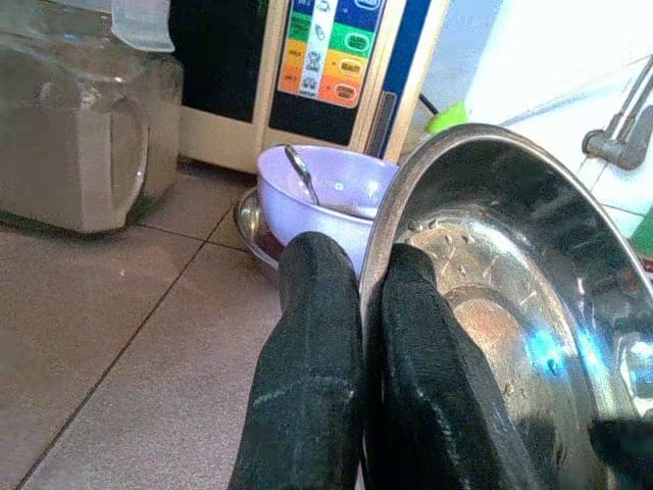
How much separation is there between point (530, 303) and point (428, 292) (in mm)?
126

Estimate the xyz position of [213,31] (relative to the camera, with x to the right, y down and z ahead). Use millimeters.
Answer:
(-90, -165, 320)

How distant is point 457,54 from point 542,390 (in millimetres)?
415

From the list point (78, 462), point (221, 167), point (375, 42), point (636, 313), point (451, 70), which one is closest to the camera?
point (78, 462)

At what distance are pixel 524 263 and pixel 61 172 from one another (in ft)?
0.813

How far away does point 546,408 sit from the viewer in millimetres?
164

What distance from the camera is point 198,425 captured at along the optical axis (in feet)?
0.572

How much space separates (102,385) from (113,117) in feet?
0.471

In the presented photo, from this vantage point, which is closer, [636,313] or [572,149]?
[636,313]

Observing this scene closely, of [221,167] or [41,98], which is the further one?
[221,167]

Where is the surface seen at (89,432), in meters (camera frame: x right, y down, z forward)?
(-0.094, 0.074, 0.161)

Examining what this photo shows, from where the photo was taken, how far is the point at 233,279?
267mm

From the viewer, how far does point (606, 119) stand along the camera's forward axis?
19.31 inches

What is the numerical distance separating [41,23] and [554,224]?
260 mm

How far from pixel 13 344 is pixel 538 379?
0.756 feet

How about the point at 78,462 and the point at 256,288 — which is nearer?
the point at 78,462

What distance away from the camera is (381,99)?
0.339 metres

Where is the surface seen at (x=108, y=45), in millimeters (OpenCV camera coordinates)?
(-117, -105, 219)

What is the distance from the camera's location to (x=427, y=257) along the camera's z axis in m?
0.095

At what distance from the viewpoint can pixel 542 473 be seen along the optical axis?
148mm

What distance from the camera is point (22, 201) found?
242mm

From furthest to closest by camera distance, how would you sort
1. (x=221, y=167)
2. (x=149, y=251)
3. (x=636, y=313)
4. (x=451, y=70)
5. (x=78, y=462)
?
(x=451, y=70)
(x=221, y=167)
(x=149, y=251)
(x=636, y=313)
(x=78, y=462)

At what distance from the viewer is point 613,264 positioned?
0.175 metres
